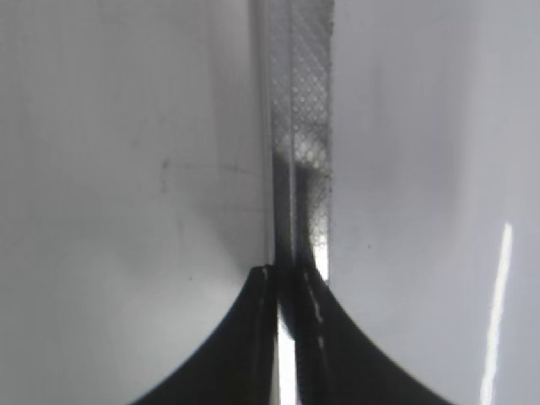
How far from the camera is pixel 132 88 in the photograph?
10.8 cm

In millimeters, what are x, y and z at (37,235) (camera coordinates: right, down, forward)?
(-65, 13, 118)

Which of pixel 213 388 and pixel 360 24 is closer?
pixel 213 388

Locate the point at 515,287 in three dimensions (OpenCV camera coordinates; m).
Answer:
(0.078, 0.031, 0.133)

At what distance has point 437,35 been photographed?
109 millimetres

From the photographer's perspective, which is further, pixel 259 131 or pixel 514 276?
pixel 514 276

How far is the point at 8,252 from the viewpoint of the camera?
4.66 inches

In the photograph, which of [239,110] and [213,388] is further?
[239,110]

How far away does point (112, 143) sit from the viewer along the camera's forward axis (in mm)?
111

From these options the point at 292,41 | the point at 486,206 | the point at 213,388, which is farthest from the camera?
the point at 486,206

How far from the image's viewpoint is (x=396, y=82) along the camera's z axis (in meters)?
0.111

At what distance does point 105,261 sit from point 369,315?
81 millimetres

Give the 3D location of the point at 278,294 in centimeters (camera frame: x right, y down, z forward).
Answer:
(0.2, 2.5, 9.9)

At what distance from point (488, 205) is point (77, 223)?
4.72 inches

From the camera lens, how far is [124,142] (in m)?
0.112

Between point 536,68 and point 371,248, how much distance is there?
6.7 centimetres

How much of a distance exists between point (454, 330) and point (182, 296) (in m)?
0.087

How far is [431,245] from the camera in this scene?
124 millimetres

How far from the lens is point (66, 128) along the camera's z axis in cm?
10.9

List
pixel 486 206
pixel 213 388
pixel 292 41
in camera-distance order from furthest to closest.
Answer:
1. pixel 486 206
2. pixel 292 41
3. pixel 213 388

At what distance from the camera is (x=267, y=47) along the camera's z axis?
4.05 inches

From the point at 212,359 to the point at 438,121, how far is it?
0.086 meters

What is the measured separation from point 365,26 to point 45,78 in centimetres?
8.2
